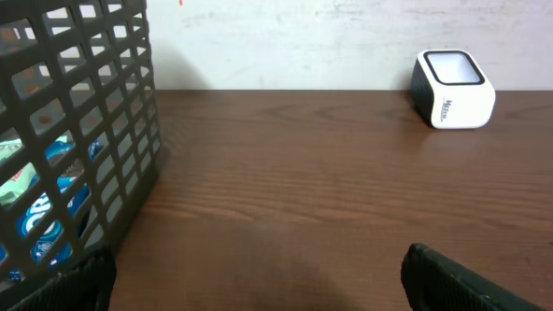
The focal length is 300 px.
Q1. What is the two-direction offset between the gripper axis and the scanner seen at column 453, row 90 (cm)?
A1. Aligning the claw with the scanner seen at column 453, row 90 in the end effector's frame takes 27.8 cm to the right and 3.5 cm down.

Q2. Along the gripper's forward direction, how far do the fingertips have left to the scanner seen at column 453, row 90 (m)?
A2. It's 0.351 m.

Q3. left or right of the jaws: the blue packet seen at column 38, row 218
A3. Left.

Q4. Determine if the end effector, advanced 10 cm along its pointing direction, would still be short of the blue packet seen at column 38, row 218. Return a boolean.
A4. false

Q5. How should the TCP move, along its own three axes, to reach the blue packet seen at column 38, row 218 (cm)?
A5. It's 13.5 cm to the left, 4.6 cm down and 7.8 cm forward.

